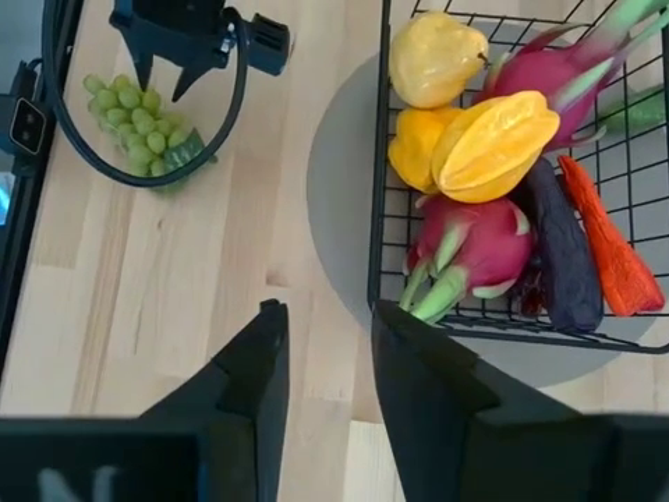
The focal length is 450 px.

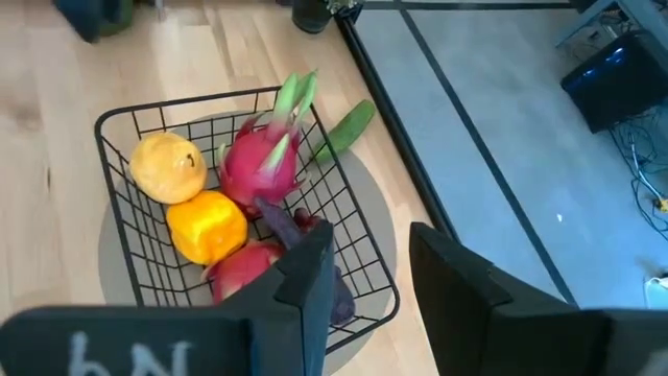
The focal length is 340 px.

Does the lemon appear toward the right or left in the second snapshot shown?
Left.
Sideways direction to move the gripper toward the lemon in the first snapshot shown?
Right.
